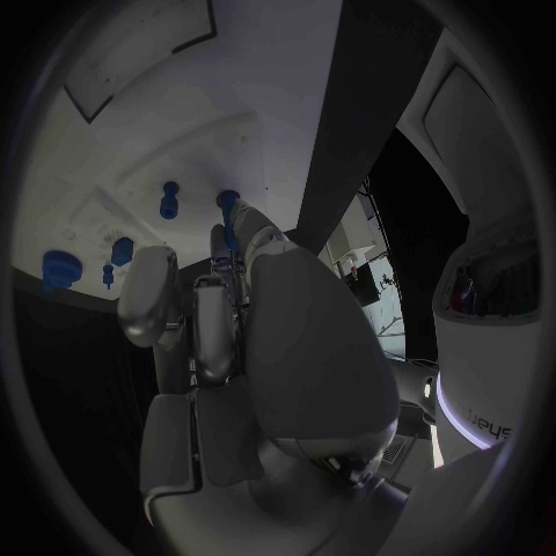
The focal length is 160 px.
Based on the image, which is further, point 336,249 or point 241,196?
point 336,249

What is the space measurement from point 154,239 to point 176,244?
0.029m

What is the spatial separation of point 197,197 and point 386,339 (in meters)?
3.852

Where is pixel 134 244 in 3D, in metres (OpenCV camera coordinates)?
(-0.145, -0.027, 0.122)

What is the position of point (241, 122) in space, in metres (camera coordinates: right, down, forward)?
(-0.020, -0.079, 0.079)

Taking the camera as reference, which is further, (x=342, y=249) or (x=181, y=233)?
(x=342, y=249)

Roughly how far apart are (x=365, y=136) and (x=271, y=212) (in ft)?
0.412

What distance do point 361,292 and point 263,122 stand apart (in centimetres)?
174.1

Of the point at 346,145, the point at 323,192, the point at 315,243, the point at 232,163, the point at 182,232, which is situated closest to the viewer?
the point at 232,163

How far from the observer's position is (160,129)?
61 millimetres

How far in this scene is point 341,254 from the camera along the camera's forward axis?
1453 mm

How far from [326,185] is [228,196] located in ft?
0.388

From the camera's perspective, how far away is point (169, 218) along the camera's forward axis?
0.094 meters

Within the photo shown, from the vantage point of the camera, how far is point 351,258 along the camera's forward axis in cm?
151.4

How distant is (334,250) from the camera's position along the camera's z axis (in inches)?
59.01

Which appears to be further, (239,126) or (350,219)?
(350,219)

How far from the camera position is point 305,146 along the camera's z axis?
0.114 m

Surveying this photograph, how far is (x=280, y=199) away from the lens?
6.59 inches

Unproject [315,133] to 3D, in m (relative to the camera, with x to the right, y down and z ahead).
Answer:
(0.034, -0.094, 0.104)

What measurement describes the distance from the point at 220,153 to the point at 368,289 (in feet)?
5.642

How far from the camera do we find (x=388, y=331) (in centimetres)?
275.2

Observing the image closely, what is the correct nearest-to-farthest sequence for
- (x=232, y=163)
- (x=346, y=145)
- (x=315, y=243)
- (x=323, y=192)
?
(x=232, y=163) < (x=346, y=145) < (x=323, y=192) < (x=315, y=243)

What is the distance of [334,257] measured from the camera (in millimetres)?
1519
